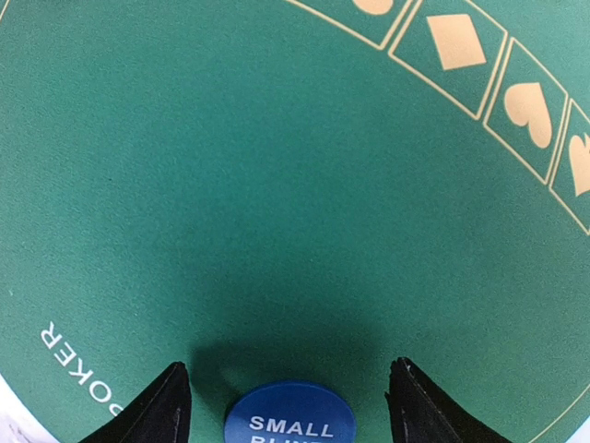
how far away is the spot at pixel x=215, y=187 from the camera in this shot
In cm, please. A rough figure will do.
10
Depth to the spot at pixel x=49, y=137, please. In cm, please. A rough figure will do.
9
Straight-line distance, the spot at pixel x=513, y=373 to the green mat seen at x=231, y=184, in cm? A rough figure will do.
14
